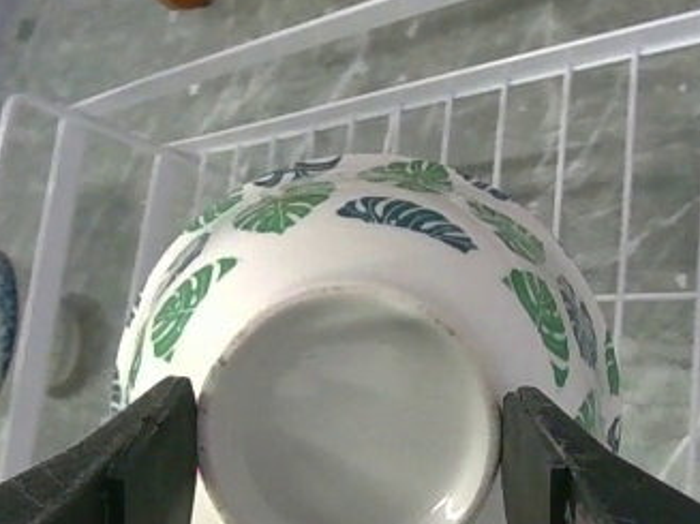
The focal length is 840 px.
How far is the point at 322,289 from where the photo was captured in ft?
0.47

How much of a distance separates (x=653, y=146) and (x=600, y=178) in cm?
2.4

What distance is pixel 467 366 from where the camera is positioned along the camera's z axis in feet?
0.47

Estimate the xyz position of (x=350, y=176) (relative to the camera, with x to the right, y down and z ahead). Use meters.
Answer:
(0.000, -0.018, 0.177)

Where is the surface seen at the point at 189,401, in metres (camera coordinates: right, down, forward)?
(-0.026, 0.023, 0.138)

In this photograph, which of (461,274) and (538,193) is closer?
(461,274)

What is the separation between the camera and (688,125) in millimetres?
313

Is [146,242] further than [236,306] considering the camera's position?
Yes

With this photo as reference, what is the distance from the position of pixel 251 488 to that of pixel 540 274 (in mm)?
69

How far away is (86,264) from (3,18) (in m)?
0.35

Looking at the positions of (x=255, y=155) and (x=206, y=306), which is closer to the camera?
(x=206, y=306)

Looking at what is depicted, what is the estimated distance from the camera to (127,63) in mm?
615

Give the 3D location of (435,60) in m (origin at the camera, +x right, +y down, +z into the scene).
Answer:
(0.042, -0.097, 0.410)

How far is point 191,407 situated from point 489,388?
5.0cm

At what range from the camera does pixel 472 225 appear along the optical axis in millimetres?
165

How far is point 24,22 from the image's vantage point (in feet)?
2.47

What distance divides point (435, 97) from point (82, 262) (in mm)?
348

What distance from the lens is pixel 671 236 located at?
0.31 m

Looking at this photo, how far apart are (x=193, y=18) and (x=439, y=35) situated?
221mm

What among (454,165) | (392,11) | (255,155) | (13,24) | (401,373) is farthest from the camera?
(13,24)

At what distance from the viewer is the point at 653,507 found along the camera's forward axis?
0.08 meters

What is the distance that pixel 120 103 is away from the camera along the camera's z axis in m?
0.40

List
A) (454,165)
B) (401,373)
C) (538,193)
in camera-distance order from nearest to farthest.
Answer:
(401,373)
(538,193)
(454,165)
